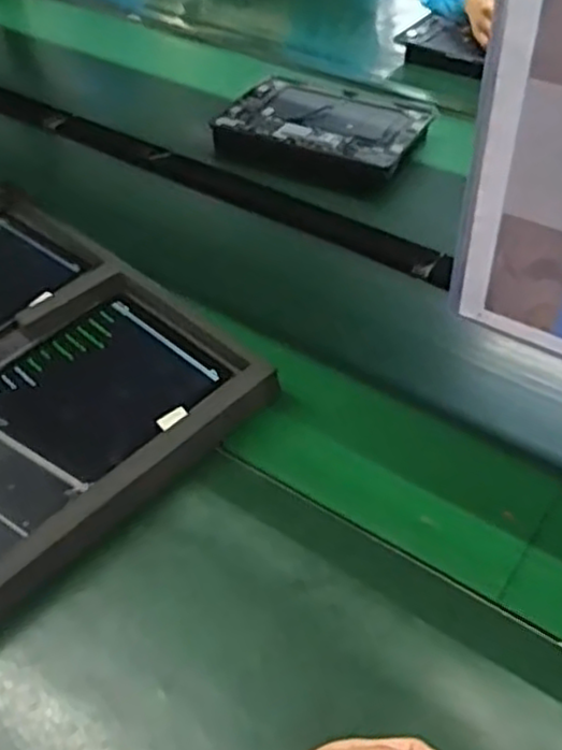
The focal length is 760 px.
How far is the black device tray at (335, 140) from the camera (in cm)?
100.3
